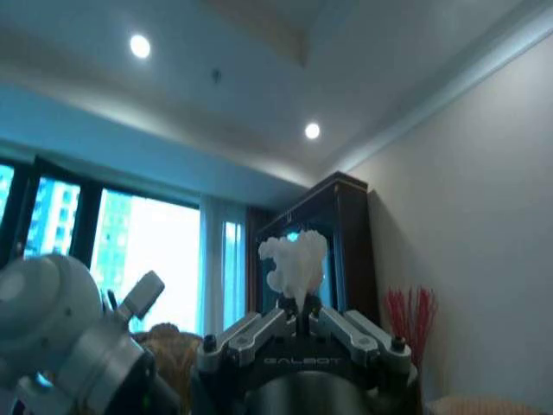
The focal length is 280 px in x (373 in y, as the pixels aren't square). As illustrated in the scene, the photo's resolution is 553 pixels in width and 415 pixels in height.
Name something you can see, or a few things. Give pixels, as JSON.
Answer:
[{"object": "white paper wad", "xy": [294, 260]}]

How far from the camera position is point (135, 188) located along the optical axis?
10.586 ft

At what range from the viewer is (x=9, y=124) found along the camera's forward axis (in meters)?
2.137

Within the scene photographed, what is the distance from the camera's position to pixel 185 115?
98.46 inches

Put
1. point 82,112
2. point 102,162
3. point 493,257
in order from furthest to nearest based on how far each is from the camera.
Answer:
point 102,162
point 82,112
point 493,257

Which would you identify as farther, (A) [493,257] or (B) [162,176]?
(B) [162,176]

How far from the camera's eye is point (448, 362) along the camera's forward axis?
1.935 metres

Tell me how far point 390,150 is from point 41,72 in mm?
2758

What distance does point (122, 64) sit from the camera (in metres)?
2.030

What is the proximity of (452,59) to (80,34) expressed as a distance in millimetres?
2633

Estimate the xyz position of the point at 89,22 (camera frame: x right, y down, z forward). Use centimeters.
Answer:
(-119.6, -88.8, 175.7)

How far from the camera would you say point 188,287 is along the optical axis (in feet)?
11.181

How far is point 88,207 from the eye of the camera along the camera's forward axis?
2944mm

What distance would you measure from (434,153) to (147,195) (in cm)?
300.2

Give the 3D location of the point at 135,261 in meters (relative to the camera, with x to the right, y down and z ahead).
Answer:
(-1.610, 0.427, 3.125)

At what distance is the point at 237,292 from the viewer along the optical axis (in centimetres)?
363.3

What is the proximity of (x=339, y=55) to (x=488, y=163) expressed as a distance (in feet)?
3.869

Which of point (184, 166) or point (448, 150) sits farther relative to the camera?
point (184, 166)
